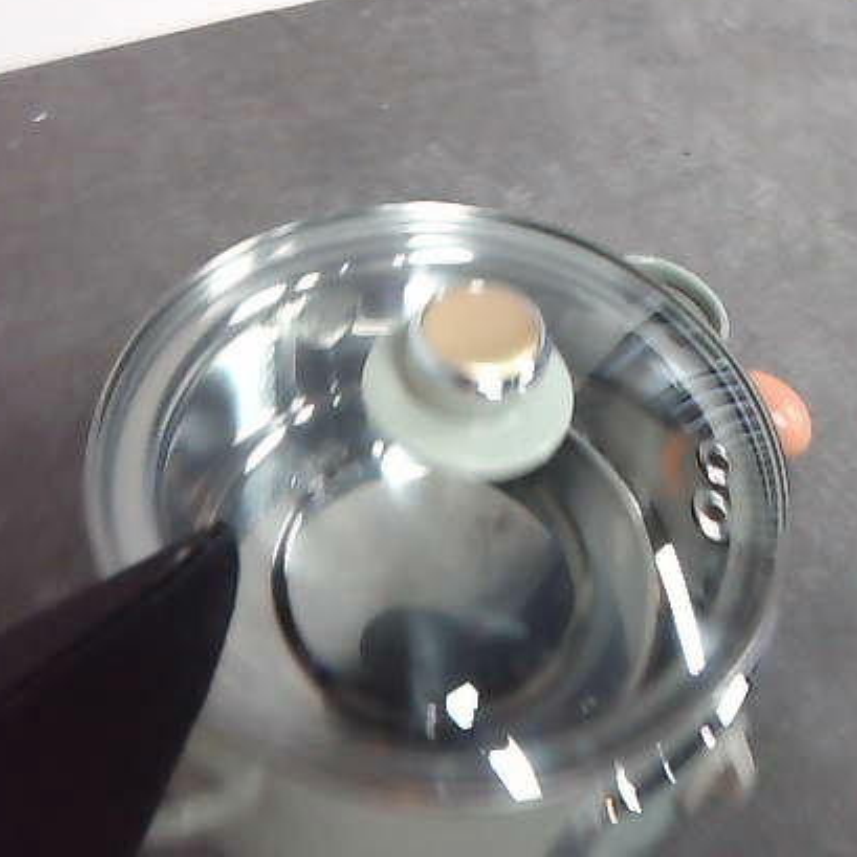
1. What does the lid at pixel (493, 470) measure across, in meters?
~0.236 m.
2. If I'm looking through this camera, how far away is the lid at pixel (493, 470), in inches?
~11.7 in.
